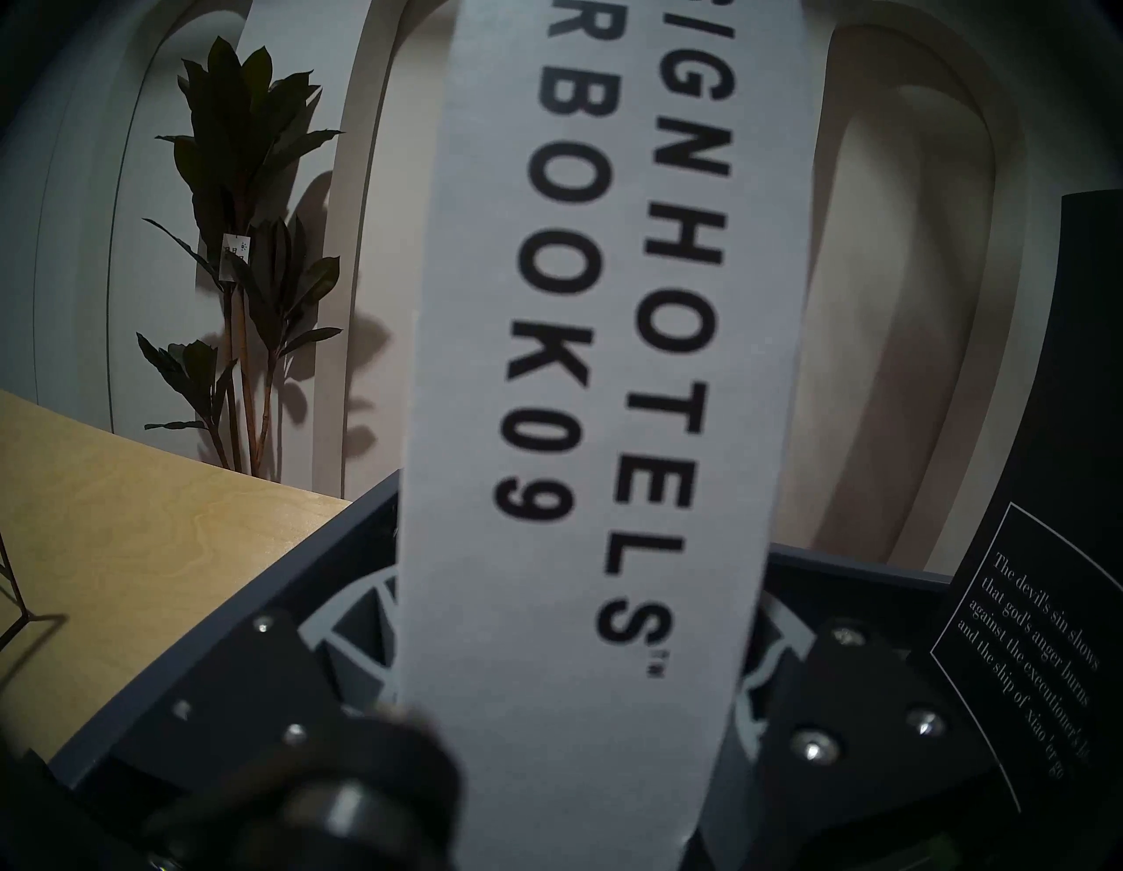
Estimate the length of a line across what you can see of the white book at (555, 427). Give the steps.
Physical size: about 4.8 cm
Opposite edges: (411, 413), (782, 450)
Size in the image = sqrt((782 - 411)^2 + (450 - 413)^2) = 373 px
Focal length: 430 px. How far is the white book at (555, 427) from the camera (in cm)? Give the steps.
Depth = focal length * physical size / size in the image = 430 * 4.8 / 373 = 5.5 cm
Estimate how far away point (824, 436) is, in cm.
136.2
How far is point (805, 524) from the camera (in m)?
1.450
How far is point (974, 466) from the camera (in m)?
1.141
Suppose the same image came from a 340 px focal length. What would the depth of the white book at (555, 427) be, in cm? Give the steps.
Depth = focal length * physical size / size in the image = 340 * 4.8 / 373 = 4.4 cm
